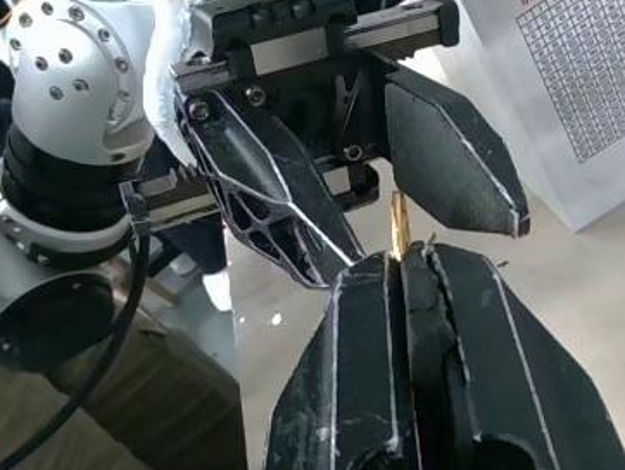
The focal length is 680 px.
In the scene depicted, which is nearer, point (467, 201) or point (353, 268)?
point (353, 268)

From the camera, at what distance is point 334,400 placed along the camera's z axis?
0.07 meters

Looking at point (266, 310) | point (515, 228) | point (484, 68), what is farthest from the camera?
point (266, 310)

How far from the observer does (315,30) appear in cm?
16.3

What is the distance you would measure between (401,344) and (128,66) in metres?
0.20

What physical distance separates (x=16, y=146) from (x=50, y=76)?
0.141ft

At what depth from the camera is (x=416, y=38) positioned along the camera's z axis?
0.570 feet

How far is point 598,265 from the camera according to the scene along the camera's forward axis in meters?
0.32

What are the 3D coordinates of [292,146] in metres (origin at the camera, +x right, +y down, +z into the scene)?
(-0.004, -0.019, 0.145)

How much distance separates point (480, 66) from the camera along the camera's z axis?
0.28 m

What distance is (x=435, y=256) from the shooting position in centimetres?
8.8

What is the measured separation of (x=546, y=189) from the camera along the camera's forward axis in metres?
0.30

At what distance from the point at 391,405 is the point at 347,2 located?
4.88 inches

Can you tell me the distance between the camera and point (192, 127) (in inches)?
6.23

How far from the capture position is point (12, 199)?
0.975 feet

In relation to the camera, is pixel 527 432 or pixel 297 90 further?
pixel 297 90

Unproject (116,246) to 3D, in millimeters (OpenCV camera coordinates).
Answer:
(-93, 5, 327)

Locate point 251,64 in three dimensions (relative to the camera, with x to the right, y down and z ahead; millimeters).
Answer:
(-14, -40, 160)

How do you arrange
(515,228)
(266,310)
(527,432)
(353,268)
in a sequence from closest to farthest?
(527,432)
(353,268)
(515,228)
(266,310)

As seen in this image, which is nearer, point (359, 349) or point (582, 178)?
point (359, 349)

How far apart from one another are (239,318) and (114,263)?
109 millimetres

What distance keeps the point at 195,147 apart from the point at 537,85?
16.2cm
